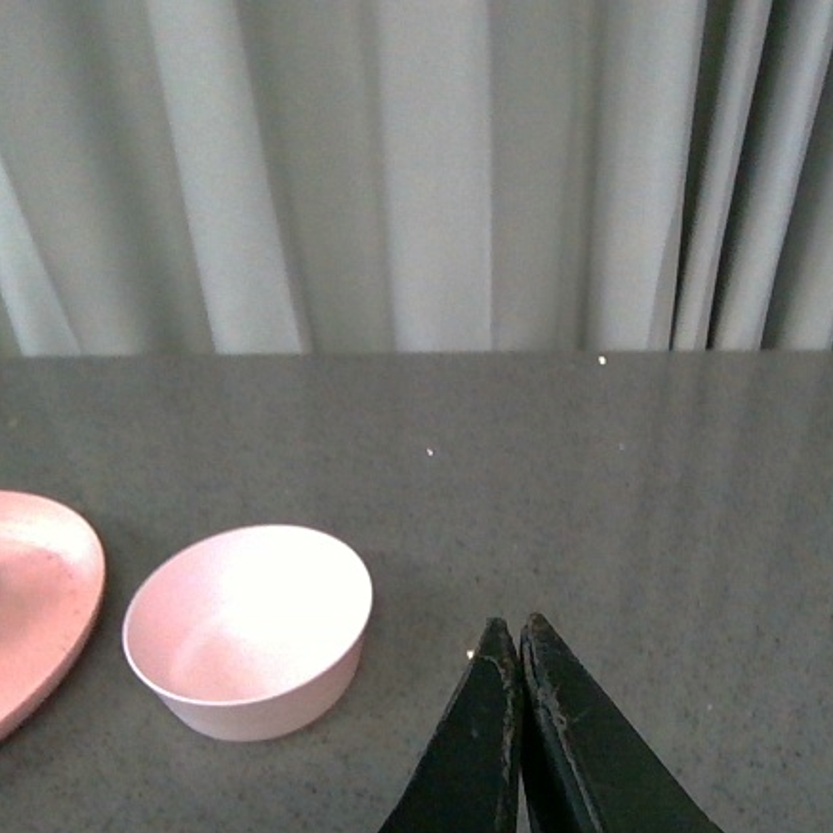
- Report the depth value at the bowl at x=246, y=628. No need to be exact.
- 41 cm.
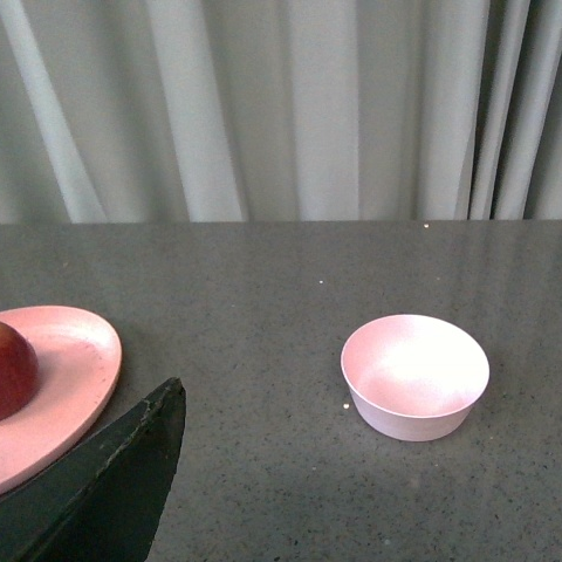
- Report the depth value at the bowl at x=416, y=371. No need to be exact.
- 44 cm.
